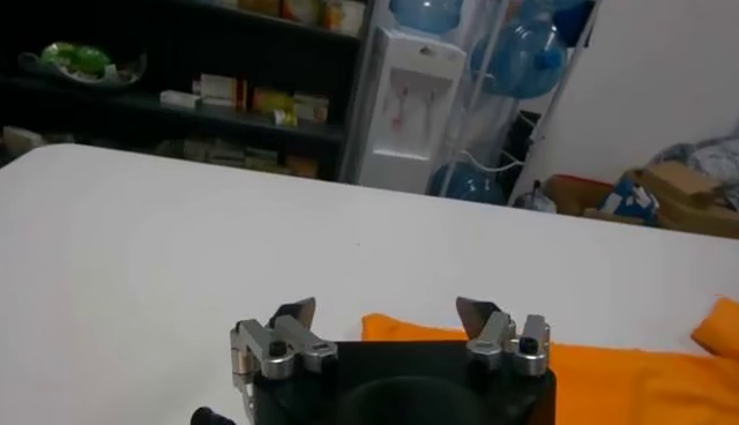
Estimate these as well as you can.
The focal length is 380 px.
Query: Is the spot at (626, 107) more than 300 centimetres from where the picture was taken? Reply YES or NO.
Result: NO
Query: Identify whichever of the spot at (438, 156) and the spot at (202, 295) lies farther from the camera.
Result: The spot at (438, 156) is more distant.
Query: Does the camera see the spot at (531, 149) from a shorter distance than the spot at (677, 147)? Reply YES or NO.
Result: YES
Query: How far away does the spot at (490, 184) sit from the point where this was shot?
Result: 174 centimetres from the camera.
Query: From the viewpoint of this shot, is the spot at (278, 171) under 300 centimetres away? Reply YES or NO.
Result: YES
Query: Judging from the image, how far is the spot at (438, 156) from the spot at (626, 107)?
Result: approx 103 centimetres
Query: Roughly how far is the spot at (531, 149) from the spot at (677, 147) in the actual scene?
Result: I'd say 109 centimetres.
